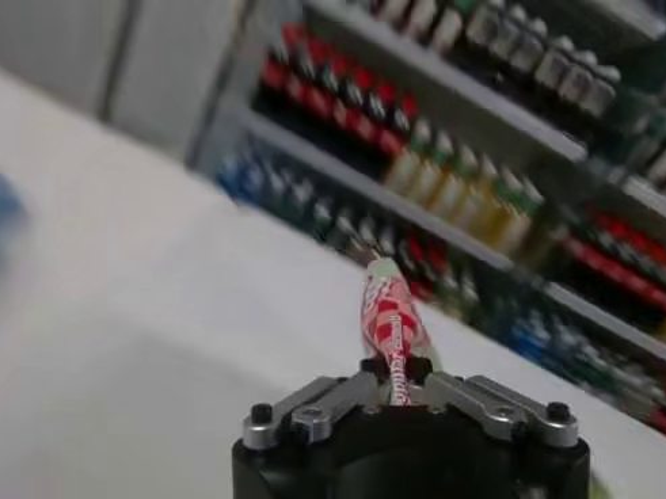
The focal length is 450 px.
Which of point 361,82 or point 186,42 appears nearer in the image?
point 361,82

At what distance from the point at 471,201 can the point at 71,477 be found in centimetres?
114.3

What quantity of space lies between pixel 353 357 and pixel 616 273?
3.767 feet

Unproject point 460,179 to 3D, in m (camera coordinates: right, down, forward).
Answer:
(0.356, -0.194, 1.215)

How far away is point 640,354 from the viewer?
4.912 ft

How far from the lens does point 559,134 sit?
3.650 ft

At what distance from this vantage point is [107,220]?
1.406 feet

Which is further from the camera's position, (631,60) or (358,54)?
(358,54)

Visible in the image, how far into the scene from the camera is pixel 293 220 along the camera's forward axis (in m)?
1.316

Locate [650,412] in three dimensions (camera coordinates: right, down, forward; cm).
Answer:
(102.7, 52.9, 134.1)

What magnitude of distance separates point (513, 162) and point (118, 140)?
48.74 inches

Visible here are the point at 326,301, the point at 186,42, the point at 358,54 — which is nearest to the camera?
the point at 326,301

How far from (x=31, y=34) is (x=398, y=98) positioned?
1.591 meters

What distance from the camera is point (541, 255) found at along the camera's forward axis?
115.1cm

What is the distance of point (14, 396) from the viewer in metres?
0.262

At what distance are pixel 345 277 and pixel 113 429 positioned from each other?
0.312 metres

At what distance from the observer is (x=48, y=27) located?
1857 millimetres

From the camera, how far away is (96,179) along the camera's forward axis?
47.5 centimetres

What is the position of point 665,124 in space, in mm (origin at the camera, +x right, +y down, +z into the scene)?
(794, -300, 993)

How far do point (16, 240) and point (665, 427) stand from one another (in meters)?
1.763

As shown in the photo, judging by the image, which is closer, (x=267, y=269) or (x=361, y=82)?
(x=267, y=269)

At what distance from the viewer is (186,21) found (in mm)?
1751

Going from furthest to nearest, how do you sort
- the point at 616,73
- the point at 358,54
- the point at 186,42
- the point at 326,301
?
the point at 186,42
the point at 358,54
the point at 616,73
the point at 326,301
